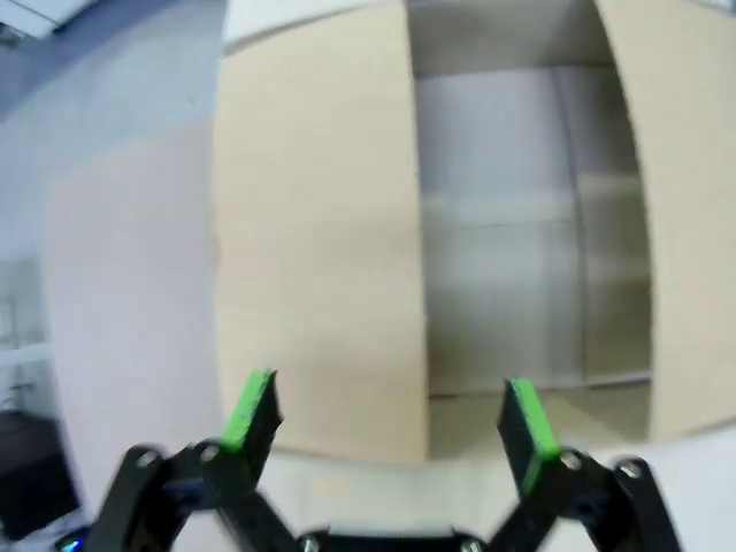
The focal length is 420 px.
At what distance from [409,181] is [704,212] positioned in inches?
5.79

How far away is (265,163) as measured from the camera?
0.705ft

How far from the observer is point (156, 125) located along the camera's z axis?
4.295 feet

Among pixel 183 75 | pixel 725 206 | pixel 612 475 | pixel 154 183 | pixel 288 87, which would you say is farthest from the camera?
pixel 183 75

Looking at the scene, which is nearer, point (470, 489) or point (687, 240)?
point (687, 240)

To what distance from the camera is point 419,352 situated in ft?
0.633

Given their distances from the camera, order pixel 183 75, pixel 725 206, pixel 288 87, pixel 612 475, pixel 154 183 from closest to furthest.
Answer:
pixel 612 475 → pixel 725 206 → pixel 288 87 → pixel 154 183 → pixel 183 75

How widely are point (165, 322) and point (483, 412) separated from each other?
0.297 meters

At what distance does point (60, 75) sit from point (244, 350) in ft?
7.346

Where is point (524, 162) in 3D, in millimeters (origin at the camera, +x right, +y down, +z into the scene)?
(113, -86, 279)

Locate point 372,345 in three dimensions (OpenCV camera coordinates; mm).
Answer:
(2, 31, 202)

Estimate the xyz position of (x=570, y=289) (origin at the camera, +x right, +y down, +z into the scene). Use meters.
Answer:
(0.143, 0.005, 0.271)

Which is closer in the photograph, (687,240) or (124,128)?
(687,240)

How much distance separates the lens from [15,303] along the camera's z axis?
1538mm

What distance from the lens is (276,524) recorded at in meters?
0.074

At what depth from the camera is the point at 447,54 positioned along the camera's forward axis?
0.865 feet

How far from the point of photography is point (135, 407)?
38.4 cm

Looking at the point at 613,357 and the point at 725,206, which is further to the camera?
the point at 613,357

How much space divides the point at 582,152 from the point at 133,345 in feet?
1.457

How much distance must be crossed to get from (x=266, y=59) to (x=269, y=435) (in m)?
0.203

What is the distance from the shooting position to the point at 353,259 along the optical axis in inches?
7.96

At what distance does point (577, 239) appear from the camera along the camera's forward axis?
0.270 meters

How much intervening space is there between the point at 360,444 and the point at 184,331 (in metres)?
0.236
